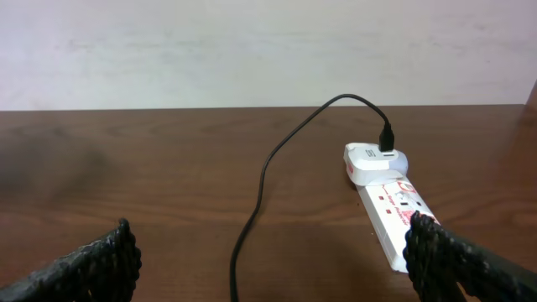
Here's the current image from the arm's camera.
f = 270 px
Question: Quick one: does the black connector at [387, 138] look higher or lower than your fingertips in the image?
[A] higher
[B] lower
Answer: [A] higher

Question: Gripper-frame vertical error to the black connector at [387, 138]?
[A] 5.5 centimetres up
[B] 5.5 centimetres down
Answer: [B] 5.5 centimetres down

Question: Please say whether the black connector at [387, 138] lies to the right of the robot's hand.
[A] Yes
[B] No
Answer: [A] Yes

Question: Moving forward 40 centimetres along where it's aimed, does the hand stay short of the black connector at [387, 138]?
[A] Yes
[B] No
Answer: [B] No

